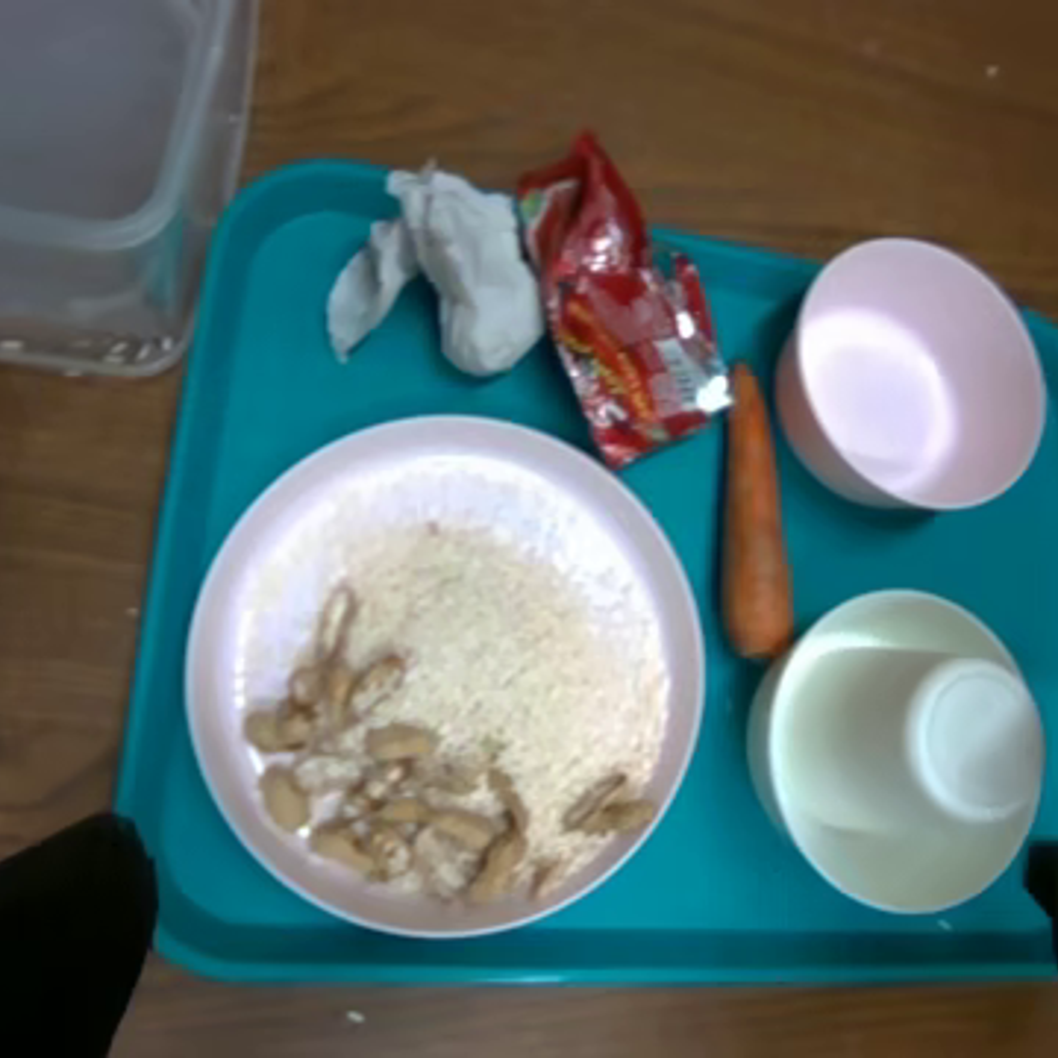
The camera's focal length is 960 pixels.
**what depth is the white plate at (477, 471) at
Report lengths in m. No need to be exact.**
0.37 metres

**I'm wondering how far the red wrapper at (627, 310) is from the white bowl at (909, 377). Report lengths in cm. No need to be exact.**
14 centimetres

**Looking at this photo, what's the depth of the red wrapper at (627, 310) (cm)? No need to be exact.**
40 centimetres

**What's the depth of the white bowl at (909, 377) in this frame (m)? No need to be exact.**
0.44 metres

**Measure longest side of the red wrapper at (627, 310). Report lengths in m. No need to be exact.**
0.12 metres

